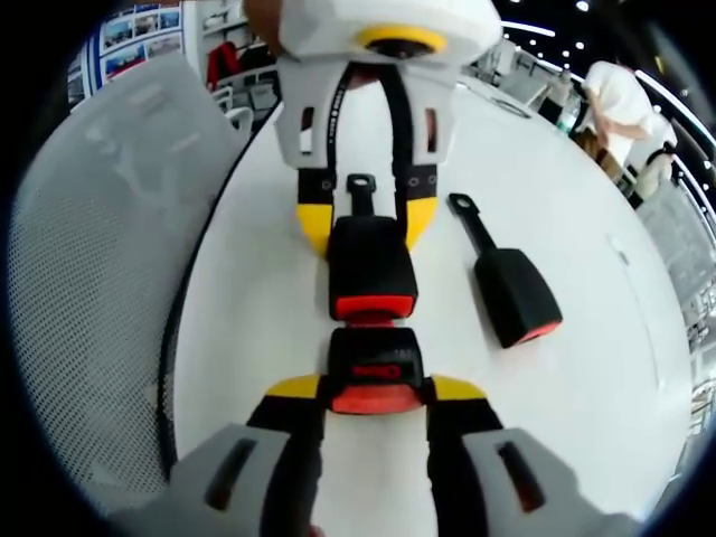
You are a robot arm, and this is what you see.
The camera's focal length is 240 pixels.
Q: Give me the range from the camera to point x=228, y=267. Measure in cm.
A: Looks like 16.1 cm.
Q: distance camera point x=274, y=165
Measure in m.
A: Estimated at 0.235 m.
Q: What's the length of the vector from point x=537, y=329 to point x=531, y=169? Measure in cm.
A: Best guess: 34.4 cm.
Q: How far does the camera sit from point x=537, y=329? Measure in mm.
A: It's about 122 mm away.
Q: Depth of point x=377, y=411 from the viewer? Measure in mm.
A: Depth: 102 mm.
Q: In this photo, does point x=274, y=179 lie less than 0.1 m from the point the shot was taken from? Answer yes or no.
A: no
